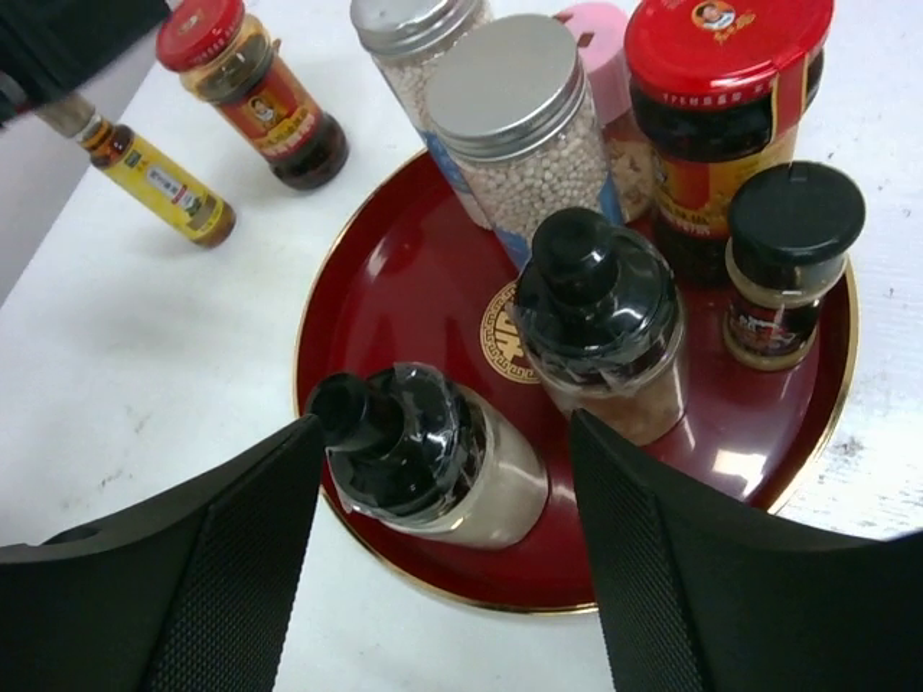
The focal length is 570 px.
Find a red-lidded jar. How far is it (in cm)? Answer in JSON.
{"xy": [219, 49], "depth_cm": 34.3}
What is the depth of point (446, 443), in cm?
19.8
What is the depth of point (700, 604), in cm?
6.6
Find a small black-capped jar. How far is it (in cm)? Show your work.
Location: (796, 216)
Opposite edges: (730, 242), (833, 285)
Apparent size = √((833 − 730)² + (285 − 242)²) = 112 px
Actual size ≈ 4.0 cm
Depth = focal length × actual size ÷ apparent size = 570 × 4.0 ÷ 112 = 20.4 cm
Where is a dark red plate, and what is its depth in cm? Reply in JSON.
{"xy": [411, 287], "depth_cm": 37.4}
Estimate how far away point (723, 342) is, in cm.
28.3
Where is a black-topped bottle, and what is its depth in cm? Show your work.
Location: (597, 306)
Opposite edges: (528, 354), (679, 300)
Apparent size = √((679 − 528)² + (354 − 300)²) = 160 px
Actual size ≈ 5.5 cm
Depth = focal length × actual size ÷ apparent size = 570 × 5.5 ÷ 160 = 19.6 cm
